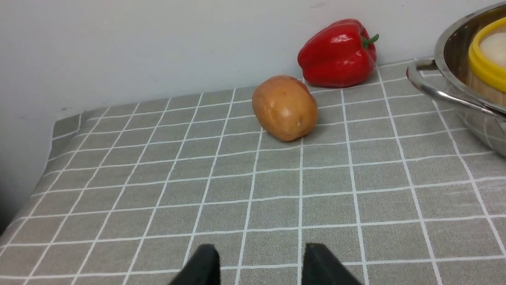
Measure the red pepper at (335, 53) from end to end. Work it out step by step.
Actual size ≈ 9.0 cm
Endpoints: (298, 53), (376, 53)
Apparent size = 376 - 298 = 78 px
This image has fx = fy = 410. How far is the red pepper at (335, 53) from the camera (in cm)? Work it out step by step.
Depth = focal length × actual size / apparent size = 410 × 9.0 / 78 = 47.3 cm
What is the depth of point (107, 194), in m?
0.428
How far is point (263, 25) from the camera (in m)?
0.517
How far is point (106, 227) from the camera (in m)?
0.388
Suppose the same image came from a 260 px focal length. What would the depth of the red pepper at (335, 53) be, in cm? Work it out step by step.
Depth = focal length × actual size / apparent size = 260 × 9.0 / 78 = 30.0 cm
